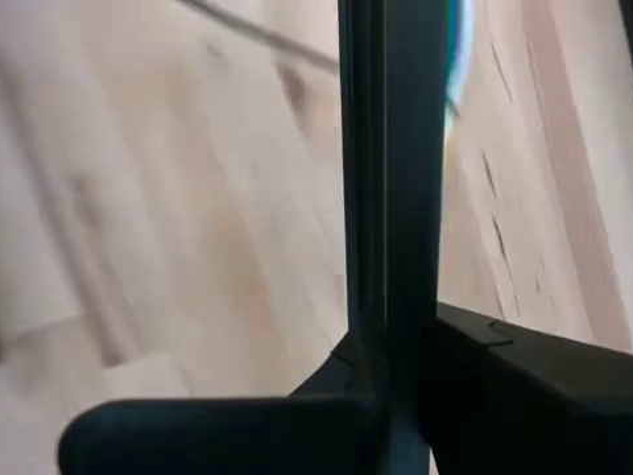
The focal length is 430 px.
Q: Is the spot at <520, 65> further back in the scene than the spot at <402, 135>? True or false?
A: True.
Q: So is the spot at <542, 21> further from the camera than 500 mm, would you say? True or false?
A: False.
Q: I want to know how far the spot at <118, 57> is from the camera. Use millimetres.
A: 220
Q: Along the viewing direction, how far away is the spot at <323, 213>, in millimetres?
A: 238
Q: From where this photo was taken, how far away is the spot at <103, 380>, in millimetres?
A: 225
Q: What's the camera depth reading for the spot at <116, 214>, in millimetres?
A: 223
